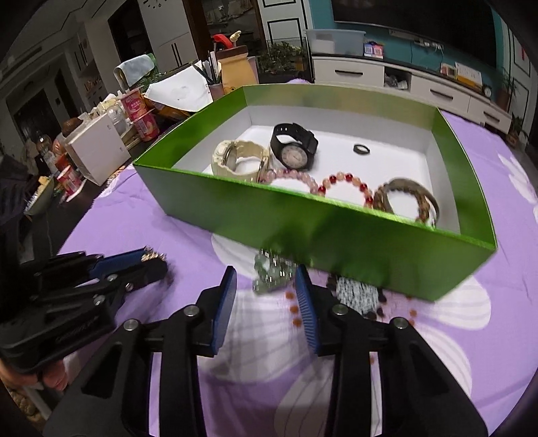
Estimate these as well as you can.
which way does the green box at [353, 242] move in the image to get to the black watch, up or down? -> Up
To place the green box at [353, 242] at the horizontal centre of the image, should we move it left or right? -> Left
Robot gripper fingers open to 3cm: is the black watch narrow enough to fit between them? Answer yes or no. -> No
